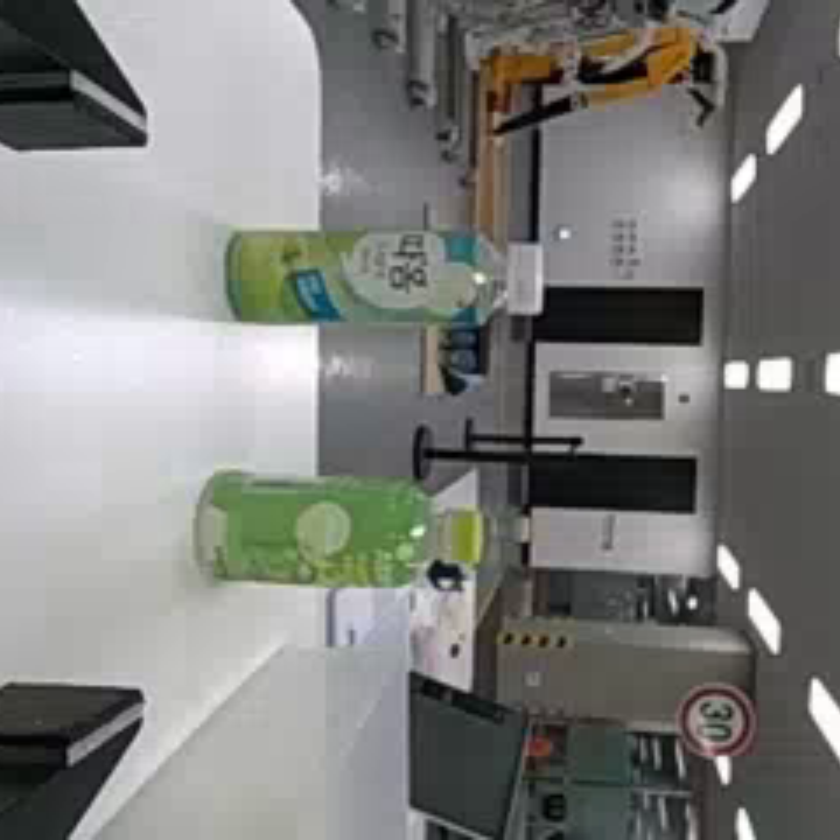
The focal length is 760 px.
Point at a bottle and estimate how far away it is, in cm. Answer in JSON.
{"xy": [302, 533], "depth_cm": 40.6}
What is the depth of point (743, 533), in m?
8.140
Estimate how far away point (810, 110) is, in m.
6.415
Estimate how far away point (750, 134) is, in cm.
871.9
